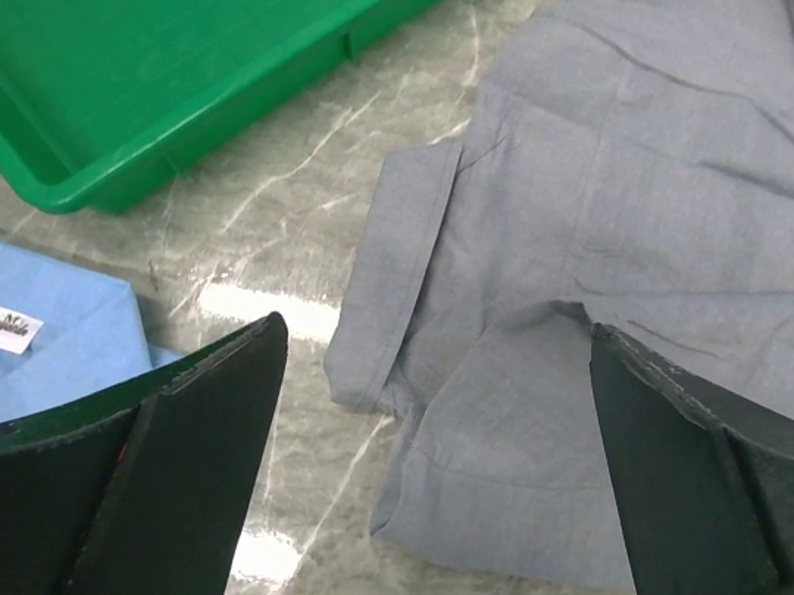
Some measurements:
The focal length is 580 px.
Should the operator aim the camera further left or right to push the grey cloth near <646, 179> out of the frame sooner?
left
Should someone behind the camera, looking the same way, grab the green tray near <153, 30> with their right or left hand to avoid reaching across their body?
left
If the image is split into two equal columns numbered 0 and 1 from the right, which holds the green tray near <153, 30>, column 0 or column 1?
column 1
